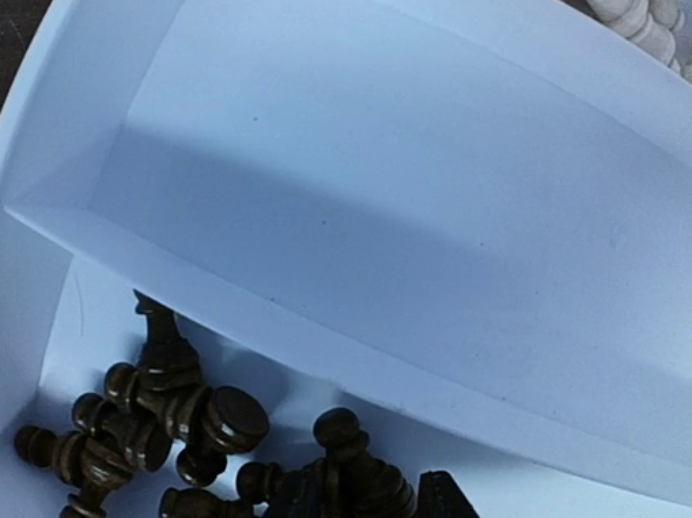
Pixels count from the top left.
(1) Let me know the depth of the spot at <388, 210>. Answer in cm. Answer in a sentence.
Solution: The spot at <388, 210> lies at roughly 10.5 centimetres from the camera.
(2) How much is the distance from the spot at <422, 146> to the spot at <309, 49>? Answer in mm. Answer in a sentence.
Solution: In the real scene, the spot at <422, 146> and the spot at <309, 49> are separated by 36 millimetres, point to point.
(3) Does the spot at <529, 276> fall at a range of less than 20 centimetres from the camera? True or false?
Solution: true
